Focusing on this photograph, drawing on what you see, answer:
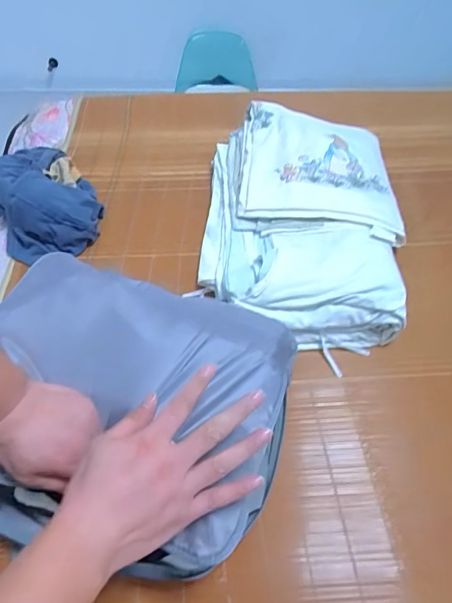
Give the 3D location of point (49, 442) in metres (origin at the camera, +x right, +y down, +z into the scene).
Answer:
(-0.175, 0.139, 0.399)

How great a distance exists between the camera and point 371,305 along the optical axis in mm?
601

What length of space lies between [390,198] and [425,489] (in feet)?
1.668

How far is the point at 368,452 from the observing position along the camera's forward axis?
0.556m

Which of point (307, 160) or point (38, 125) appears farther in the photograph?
point (38, 125)

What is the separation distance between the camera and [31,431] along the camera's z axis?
0.399m

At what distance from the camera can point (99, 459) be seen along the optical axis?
0.343 m

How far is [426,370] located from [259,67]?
1.387 metres

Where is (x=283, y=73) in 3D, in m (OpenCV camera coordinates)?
(0.219, -0.871, 1.566)

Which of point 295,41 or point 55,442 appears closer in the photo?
point 55,442

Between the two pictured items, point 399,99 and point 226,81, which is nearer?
point 399,99

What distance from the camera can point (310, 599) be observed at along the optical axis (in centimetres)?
47.1

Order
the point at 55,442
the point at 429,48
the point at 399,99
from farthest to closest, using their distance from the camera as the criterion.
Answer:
the point at 429,48, the point at 399,99, the point at 55,442

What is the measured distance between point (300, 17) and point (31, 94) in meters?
1.436

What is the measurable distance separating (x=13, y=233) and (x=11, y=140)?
369 millimetres

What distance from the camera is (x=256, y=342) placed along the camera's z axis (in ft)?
1.640

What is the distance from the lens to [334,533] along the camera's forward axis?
510mm

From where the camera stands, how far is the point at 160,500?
340 millimetres

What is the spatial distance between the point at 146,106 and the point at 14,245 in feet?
1.749

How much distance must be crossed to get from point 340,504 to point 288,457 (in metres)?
0.086

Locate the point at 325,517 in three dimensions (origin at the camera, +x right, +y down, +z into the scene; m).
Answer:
(0.128, 0.278, 0.519)

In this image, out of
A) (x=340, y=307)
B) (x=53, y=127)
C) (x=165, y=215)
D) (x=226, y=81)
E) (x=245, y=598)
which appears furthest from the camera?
(x=226, y=81)

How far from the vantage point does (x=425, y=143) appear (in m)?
0.957
